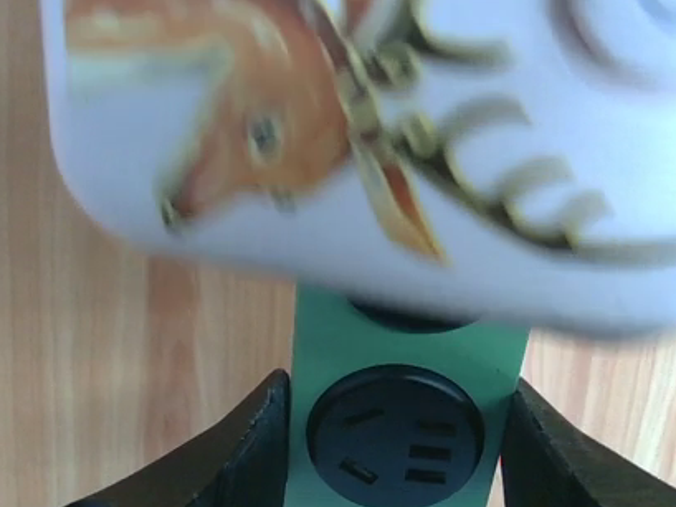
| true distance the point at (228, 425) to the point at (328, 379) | 2.0 cm |
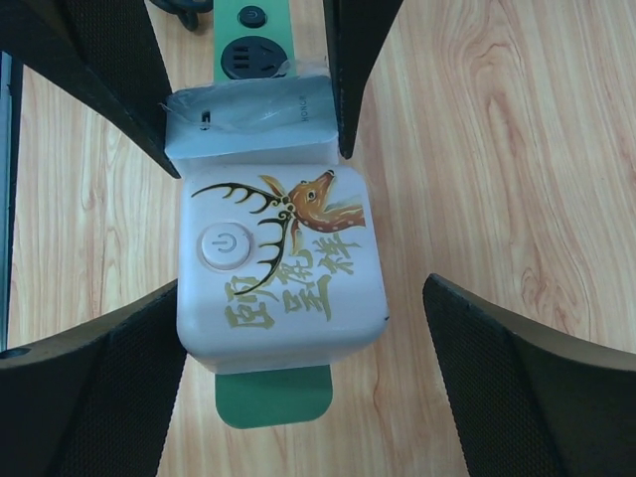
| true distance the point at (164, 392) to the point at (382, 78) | 25.4 cm |
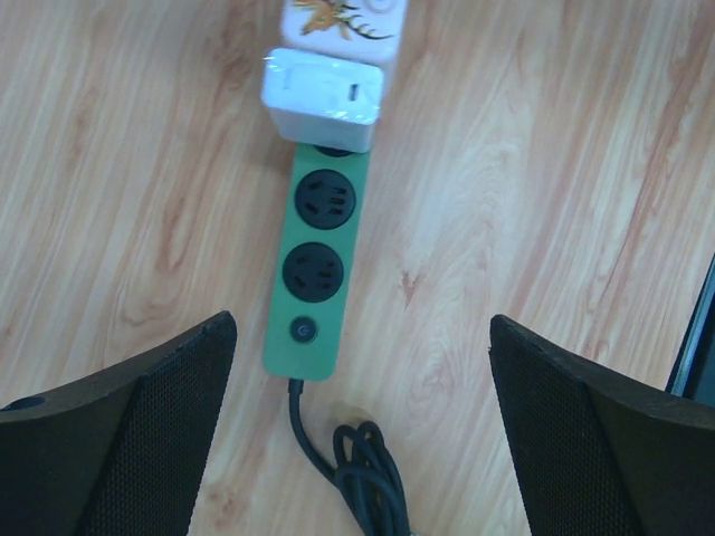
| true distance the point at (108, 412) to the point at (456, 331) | 25.0 cm |
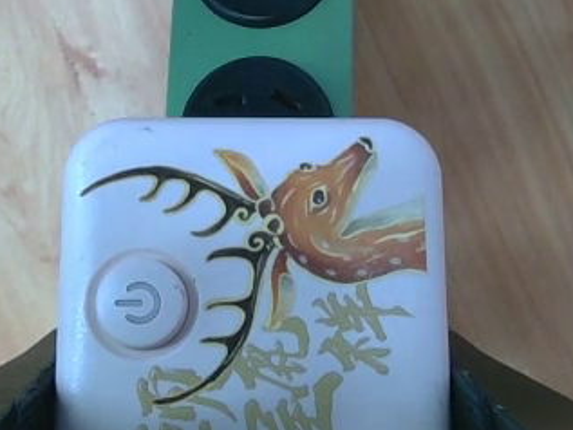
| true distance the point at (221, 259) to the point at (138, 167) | 1.8 cm |
